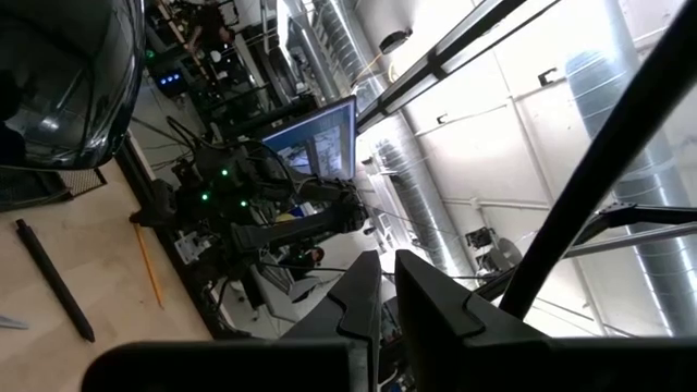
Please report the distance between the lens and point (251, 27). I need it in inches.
194.6 inches.
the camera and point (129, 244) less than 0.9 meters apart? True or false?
True.
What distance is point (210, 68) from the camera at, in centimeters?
481.6 centimeters.
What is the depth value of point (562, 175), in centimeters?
280.7 centimeters.
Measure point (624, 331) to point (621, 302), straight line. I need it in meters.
0.273 meters.
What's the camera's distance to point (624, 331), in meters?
2.778 meters.
